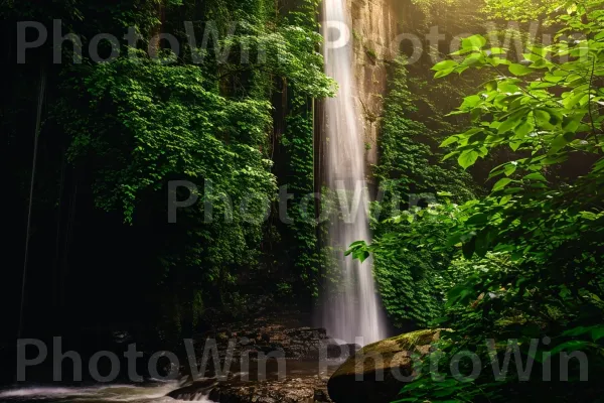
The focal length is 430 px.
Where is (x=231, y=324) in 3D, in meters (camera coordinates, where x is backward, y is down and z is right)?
(-11.39, 3.30, -1.90)

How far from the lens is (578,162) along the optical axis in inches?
719

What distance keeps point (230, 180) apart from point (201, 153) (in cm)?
87

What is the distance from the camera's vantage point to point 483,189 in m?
18.1

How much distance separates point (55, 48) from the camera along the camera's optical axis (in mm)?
8086

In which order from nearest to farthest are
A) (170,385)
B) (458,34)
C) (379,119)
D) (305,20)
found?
(170,385) < (305,20) < (379,119) < (458,34)

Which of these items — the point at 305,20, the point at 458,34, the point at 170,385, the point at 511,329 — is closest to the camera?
the point at 511,329

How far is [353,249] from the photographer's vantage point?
7.57 ft

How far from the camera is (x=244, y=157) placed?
9219 millimetres

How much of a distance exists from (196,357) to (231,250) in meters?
2.56

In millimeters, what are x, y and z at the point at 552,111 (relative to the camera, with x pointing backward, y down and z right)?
(-1437, -304, 844)

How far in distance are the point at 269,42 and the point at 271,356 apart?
24.4 feet

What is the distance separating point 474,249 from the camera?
157 centimetres

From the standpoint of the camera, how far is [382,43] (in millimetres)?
18078

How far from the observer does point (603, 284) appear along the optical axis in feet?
5.52

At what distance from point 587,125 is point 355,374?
4622mm

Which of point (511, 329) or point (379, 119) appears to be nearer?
point (511, 329)

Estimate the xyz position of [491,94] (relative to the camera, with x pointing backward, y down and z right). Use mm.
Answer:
(-1597, -402, 712)

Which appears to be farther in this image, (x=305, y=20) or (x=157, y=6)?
(x=305, y=20)

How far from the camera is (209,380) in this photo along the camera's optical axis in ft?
26.8

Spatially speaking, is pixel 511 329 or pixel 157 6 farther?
pixel 157 6

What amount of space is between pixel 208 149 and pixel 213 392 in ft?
14.2

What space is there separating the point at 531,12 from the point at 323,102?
6703 millimetres
